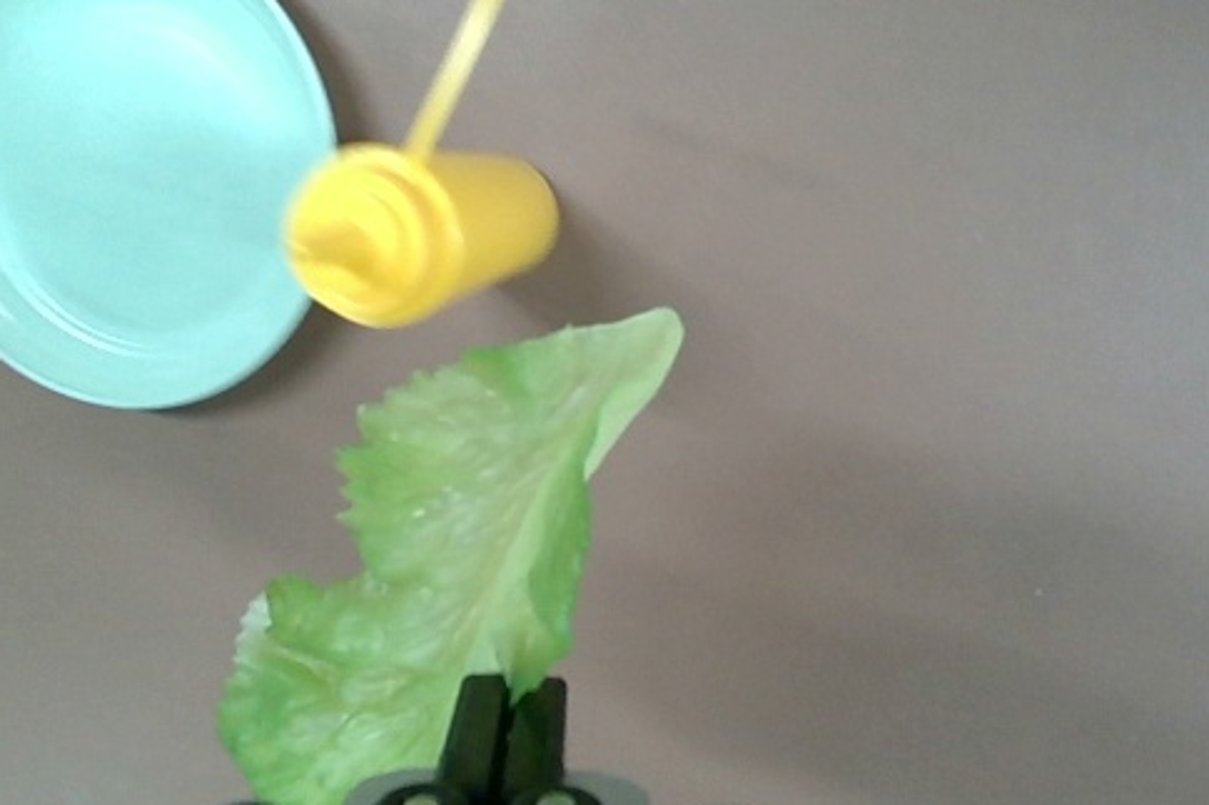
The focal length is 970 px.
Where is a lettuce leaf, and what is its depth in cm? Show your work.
Location: (467, 474)
Edges: (347, 489), (571, 616)
Apparent size = sqrt((571 - 347)**2 + (616 - 489)**2) = 257 px
Physical size ~ 4.7 cm
Distance = focal length * physical size / apparent size = 970 * 4.7 / 257 = 17.7 cm
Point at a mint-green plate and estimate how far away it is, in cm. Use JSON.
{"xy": [108, 120], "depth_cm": 40.4}
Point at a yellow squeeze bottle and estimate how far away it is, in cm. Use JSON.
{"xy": [407, 230], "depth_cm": 24.5}
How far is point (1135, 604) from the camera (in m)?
0.379
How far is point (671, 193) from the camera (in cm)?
37.6
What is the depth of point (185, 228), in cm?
40.8
